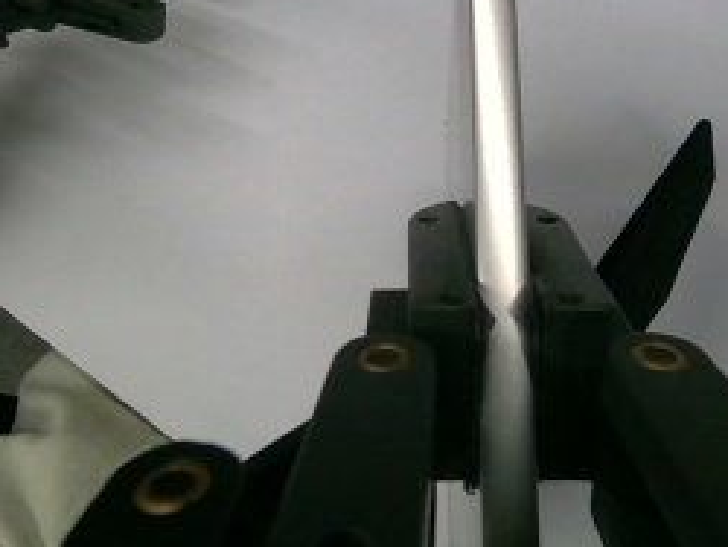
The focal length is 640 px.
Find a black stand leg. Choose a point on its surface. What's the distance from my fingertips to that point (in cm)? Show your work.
Where the fingertips would meet: at (477, 246), depth ≈ 11.2 cm
Black stand leg: at (662, 216), depth ≈ 23.7 cm
Ahead = object depth - fingertip depth = 23.7 - 11.2 = 12.5 cm
Right of the fingertips ≈ 7.9 cm
Down from the fingertips ≈ -0.4 cm
Straight-line distance = sqrt(ahead^2 + right^2 + down^2) = sqrt(12.5^2 + 7.9^2 + (-0.4)^2) = 14.8 cm
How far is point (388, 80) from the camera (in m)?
0.300
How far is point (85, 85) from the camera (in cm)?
36.1
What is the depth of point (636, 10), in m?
0.267
